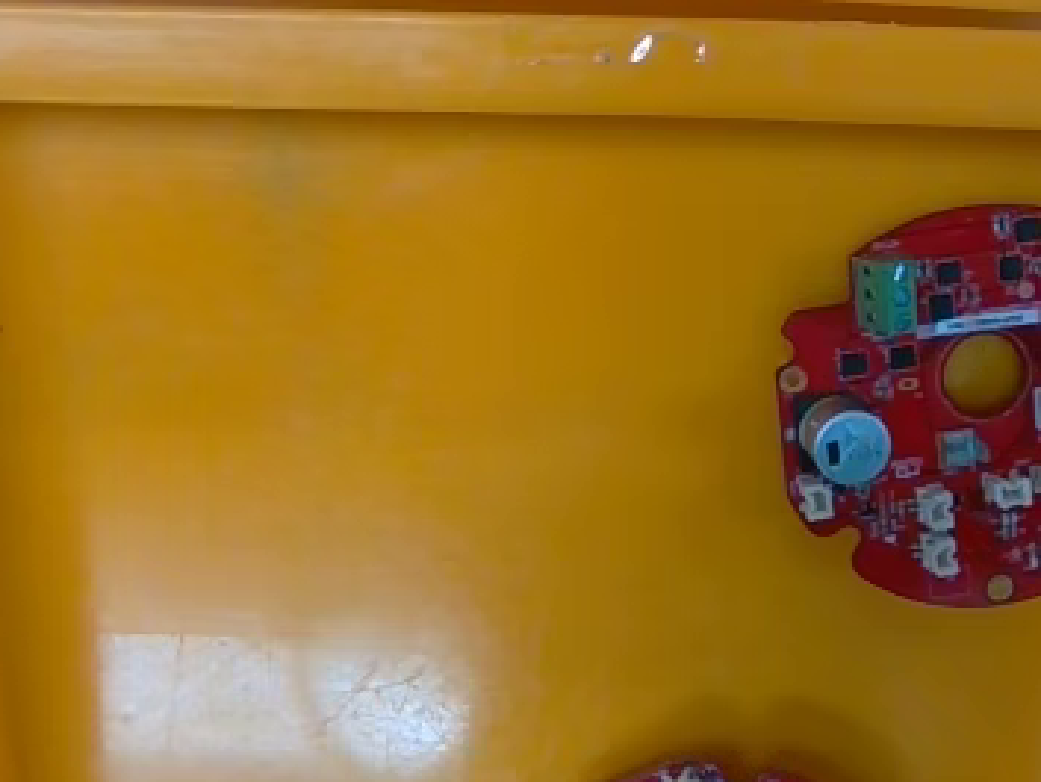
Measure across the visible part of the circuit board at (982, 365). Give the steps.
True size ≈ 9.1 cm
Opposite edges: (966, 207), (1006, 603)
Apparent size = √((1006 - 966)² + (603 - 207)²) = 398 px
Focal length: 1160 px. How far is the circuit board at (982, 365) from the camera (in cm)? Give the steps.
Distance from the camera = focal length × true size / apparent size = 1160 × 9.1 / 398 = 26.5 cm
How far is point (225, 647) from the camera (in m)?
0.28
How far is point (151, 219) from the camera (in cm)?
24.7
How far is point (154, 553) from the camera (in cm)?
27.5
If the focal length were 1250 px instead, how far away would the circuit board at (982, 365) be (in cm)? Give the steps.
Distance from the camera = focal length × true size / apparent size = 1250 × 9.1 / 398 = 28.6 cm
